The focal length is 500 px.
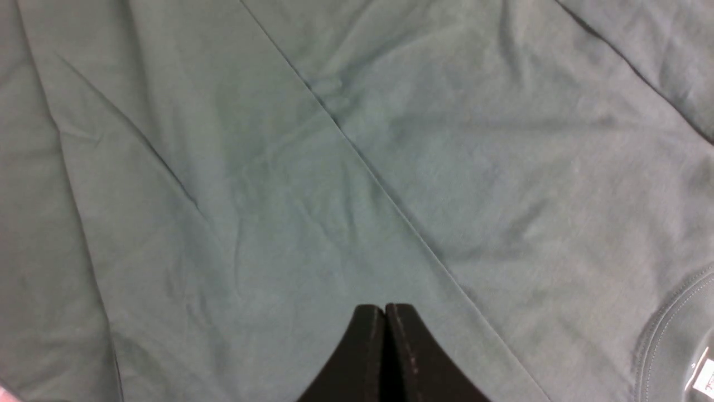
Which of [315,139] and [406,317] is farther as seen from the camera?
[315,139]

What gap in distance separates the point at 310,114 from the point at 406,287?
12.6 centimetres

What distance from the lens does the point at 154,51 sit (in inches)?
13.15

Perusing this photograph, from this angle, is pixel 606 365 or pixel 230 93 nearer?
pixel 606 365

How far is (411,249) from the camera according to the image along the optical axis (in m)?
0.311

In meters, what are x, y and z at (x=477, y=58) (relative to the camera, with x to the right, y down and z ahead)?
(0.071, -0.099, 0.330)

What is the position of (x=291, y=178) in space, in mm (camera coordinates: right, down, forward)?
(-48, -20, 319)

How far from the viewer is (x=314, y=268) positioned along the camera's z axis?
12.20 inches

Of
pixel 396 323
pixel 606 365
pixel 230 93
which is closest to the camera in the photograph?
pixel 396 323

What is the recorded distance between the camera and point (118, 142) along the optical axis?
32.6cm

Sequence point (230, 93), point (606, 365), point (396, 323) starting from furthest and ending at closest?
1. point (230, 93)
2. point (606, 365)
3. point (396, 323)

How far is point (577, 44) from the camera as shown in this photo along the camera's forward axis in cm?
32.9

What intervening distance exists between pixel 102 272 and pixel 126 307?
0.027m

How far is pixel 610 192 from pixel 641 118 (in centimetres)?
5.2

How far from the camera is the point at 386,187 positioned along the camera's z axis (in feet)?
1.046

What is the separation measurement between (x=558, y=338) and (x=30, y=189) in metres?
0.343

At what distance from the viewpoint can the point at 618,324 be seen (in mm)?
307

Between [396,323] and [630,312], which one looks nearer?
[396,323]

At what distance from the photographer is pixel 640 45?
0.328 metres

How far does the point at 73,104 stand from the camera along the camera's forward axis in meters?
0.330

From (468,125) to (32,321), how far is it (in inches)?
11.67

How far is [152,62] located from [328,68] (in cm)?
11.6

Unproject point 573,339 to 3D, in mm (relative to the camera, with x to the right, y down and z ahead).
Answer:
(124, 78, 306)
